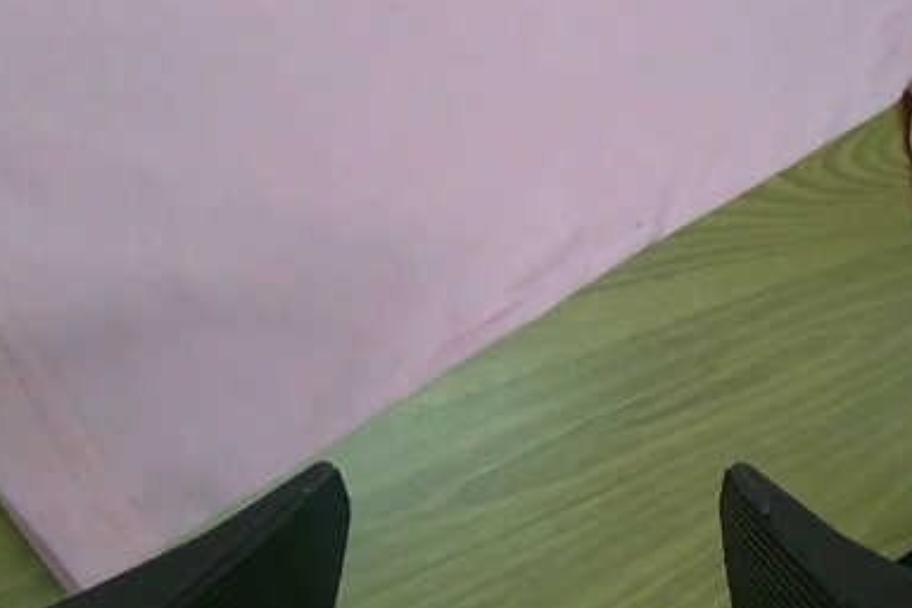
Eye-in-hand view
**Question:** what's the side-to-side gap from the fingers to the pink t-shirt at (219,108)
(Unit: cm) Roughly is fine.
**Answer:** left: 8

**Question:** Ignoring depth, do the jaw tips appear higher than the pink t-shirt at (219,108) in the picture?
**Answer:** no

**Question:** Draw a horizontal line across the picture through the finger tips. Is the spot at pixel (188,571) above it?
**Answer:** no

